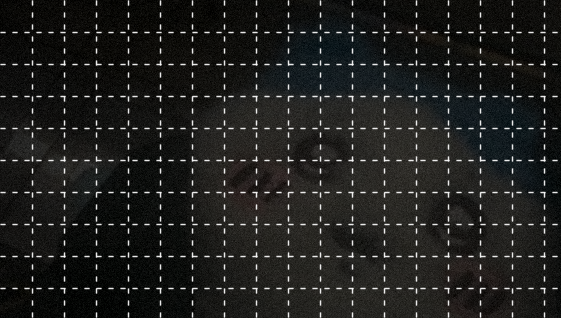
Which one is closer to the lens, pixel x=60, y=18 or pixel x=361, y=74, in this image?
Pixel x=361, y=74
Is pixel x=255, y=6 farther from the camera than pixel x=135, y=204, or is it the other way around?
Pixel x=255, y=6
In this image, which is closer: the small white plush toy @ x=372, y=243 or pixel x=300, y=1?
The small white plush toy @ x=372, y=243
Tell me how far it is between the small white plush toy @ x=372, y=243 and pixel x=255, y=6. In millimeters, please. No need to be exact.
95 mm
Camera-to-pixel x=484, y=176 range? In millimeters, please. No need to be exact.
71 mm
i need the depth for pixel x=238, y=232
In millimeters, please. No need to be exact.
73 mm
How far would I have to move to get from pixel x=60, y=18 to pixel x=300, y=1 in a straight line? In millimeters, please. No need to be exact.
124 mm
